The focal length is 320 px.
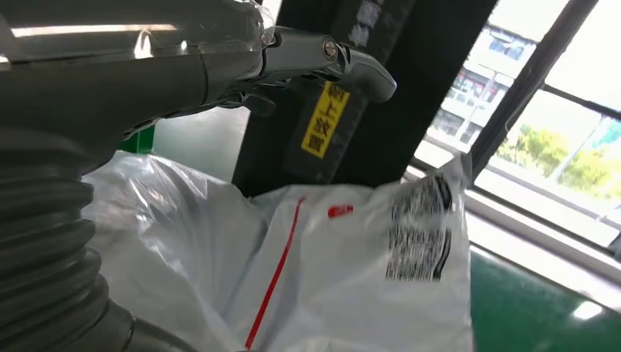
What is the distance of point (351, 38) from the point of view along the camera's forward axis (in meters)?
0.247
